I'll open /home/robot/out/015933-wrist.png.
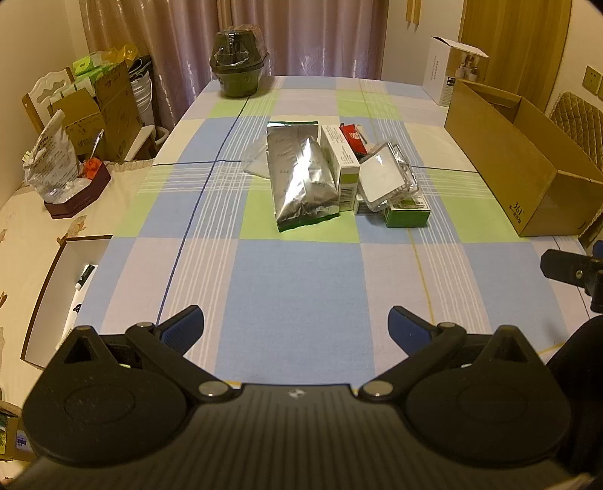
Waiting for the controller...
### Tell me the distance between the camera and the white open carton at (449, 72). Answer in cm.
55.2

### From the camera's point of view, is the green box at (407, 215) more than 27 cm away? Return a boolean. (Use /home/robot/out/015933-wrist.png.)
true

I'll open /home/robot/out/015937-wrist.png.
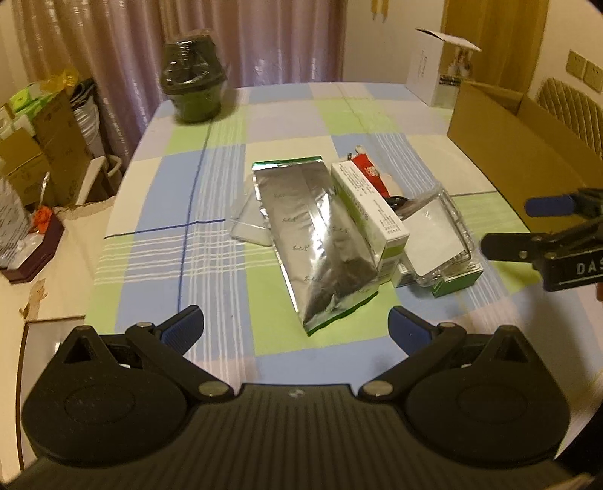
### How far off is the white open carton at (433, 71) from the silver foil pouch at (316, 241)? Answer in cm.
56.1

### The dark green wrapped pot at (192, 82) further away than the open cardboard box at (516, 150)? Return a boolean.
true

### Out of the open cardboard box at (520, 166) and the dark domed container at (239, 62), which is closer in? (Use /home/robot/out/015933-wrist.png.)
open cardboard box

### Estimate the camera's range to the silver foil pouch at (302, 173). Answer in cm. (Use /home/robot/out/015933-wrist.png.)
34.9

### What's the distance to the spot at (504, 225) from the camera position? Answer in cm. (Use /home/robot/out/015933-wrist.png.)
35.5

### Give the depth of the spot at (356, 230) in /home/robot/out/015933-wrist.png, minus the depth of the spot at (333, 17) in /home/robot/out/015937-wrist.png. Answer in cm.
-75.1

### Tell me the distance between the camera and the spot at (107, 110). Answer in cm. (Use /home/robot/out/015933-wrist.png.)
88.0

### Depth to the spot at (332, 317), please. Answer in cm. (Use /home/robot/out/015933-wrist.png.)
27.3

